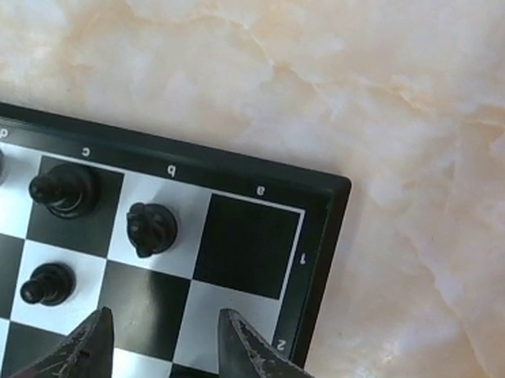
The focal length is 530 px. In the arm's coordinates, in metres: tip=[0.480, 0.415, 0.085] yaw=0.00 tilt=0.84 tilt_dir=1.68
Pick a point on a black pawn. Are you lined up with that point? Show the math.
Black pawn: at (50, 285)
Spot straight below the gripper: (182, 300)
Offset right in the image: about -0.045 m
Offset up in the image: about 0.005 m
Image right, in the arm's axes = (cos(yaw), sin(yaw)) = (cos(0.00), sin(0.00)) = (1.000, 0.000)
Image up, in the arm's axes = (-sin(yaw), cos(yaw)) = (0.000, 1.000)
Move = offset right * image right + offset up * image up = -0.045 * (1.000, 0.000) + 0.005 * (0.000, 1.000) = (-0.045, 0.005) m
New position = tip + move = (0.480, 0.415) + (-0.045, 0.005) = (0.435, 0.420) m
Distance to move = sqrt((-0.045)^2 + 0.005^2) = 0.045 m
Lined up (within 0.02 m)? 0.045 >= 0.02, so no
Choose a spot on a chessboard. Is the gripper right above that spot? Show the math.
Chessboard: at (243, 237)
Spot straight below the gripper: (182, 300)
Offset right in the image: about 0.022 m
Offset up in the image: about 0.022 m
Image right, in the arm's axes = (cos(yaw), sin(yaw)) = (cos(0.00), sin(0.00)) = (1.000, 0.000)
Image up, in the arm's axes = (-sin(yaw), cos(yaw)) = (0.000, 1.000)
Move = offset right * image right + offset up * image up = 0.022 * (1.000, 0.000) + 0.022 * (0.000, 1.000) = (0.022, 0.022) m
New position = tip + move = (0.480, 0.415) + (0.022, 0.022) = (0.502, 0.437) m
Distance to move = sqrt(0.022^2 + 0.022^2) = 0.031 m
Lined up (within 0.02 m)? 0.031 >= 0.02, so no
